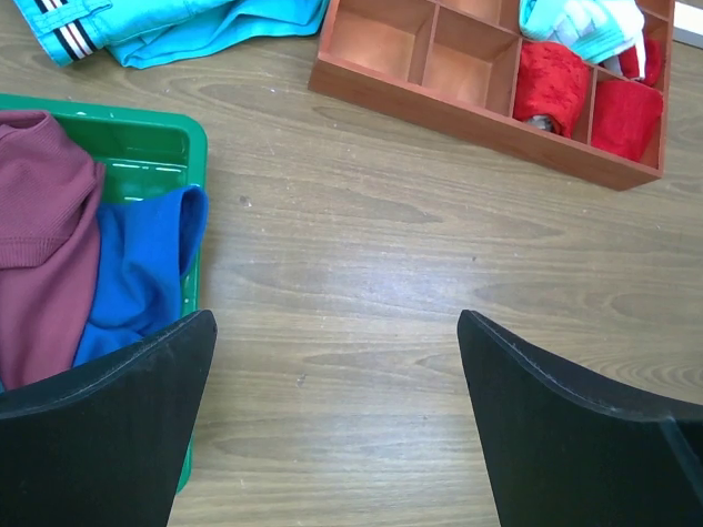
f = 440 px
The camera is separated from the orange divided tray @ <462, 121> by thirty-nine centimetres.
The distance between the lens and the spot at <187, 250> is twenty-seven centimetres.
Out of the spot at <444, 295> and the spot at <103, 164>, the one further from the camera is the spot at <444, 295>.
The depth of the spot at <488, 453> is twelve centimetres.
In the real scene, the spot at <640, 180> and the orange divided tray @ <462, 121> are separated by twenty centimetres, point to point.
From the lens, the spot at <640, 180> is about forty-three centimetres away.
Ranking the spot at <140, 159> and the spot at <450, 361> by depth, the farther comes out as the spot at <450, 361>.
